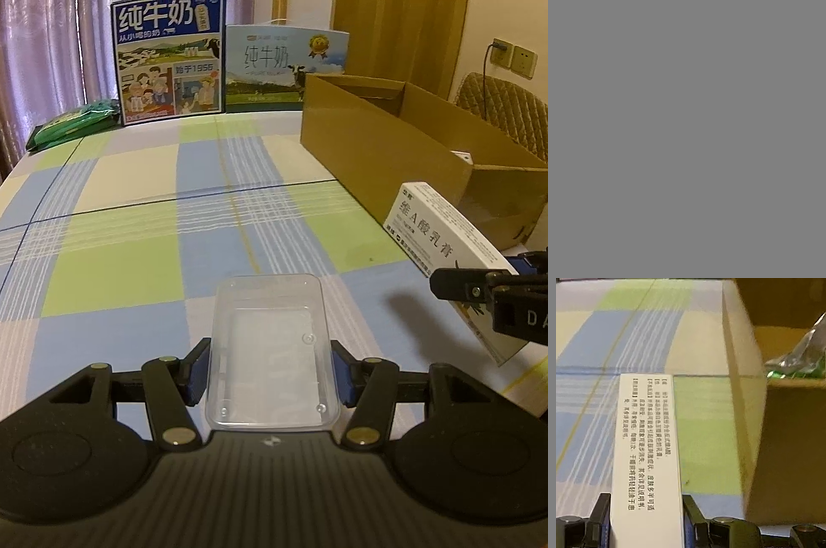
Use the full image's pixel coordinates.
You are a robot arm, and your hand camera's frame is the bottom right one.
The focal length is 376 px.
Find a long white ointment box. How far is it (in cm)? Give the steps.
Pixel: (646, 463)
Edge pixels: (611, 489), (682, 491)
Span in pixels = √((682 - 611)² + (491 - 489)²) = 71 px
Actual span ≈ 2.3 cm
Distance = focal length · actual span / span in pixels = 376 · 2.3 / 71 = 12.2 cm
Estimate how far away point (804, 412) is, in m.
0.197
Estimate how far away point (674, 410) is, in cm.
14.8
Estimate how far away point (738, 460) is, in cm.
32.5
